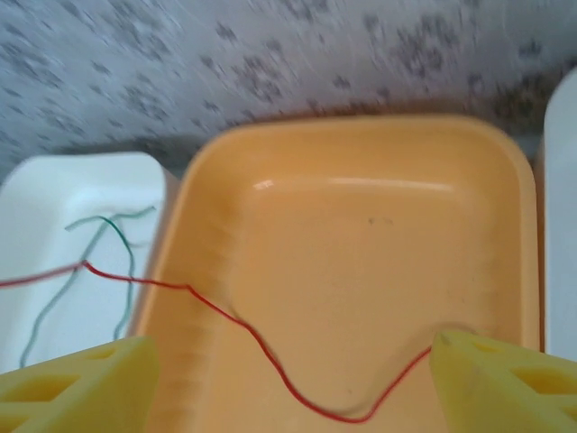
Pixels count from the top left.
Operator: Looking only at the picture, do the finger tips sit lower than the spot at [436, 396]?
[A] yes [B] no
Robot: B
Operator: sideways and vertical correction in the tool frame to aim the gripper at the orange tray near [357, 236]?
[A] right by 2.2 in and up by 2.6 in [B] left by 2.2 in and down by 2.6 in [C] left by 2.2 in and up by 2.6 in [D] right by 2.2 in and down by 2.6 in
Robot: D
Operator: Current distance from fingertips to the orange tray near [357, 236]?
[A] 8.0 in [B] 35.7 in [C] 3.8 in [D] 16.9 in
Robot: A
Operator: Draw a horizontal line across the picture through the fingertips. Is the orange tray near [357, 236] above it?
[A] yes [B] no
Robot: A
